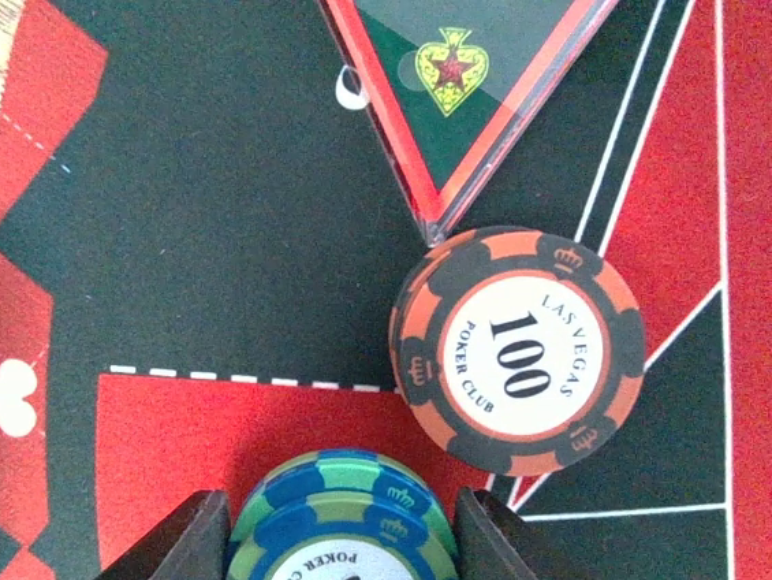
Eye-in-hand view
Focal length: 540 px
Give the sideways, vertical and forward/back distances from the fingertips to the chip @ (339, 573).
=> left by 0.0 centimetres / down by 0.1 centimetres / back by 1.1 centimetres
